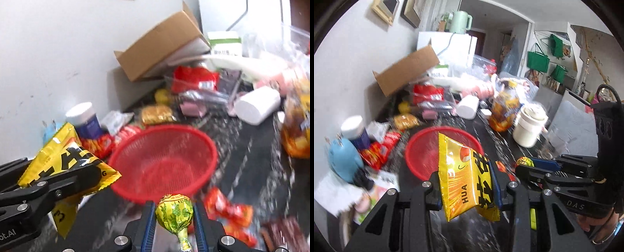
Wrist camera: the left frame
> Straight-line distance, point (185, 158) to the lollipop at (174, 213)?
roughly 9.5 inches
> how far is point (236, 247) from point (303, 245) in real life
roughly 6.7 inches
> Estimate the distance that separates point (97, 95) and point (268, 117).
roughly 19.4 inches
> How far is the lollipop at (174, 213) from where the picture was taken?
roughly 3.9 inches
> Calculate the distance from point (100, 106) to point (276, 52).
roughly 23.7 inches
